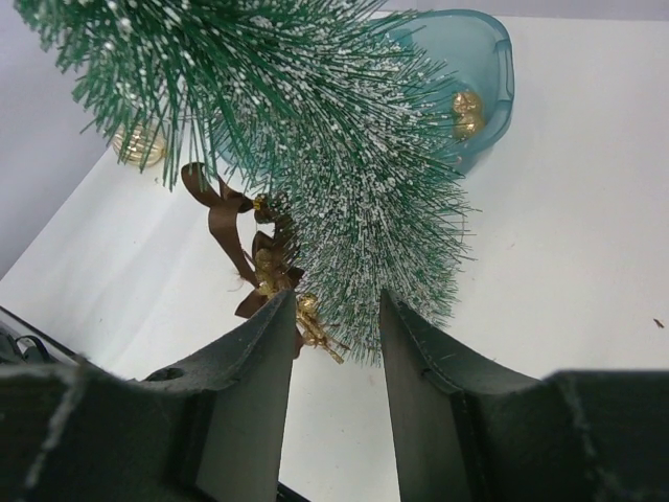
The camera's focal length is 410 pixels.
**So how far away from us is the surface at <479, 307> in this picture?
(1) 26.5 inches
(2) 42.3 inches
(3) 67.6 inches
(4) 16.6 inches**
4

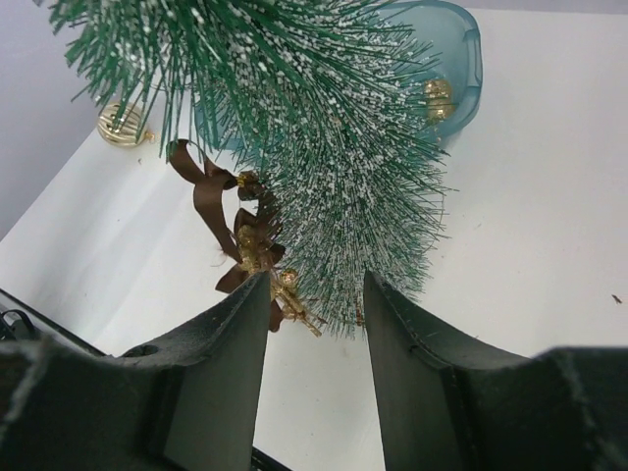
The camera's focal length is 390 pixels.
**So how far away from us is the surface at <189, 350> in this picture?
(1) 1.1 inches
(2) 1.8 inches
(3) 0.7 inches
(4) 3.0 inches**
4

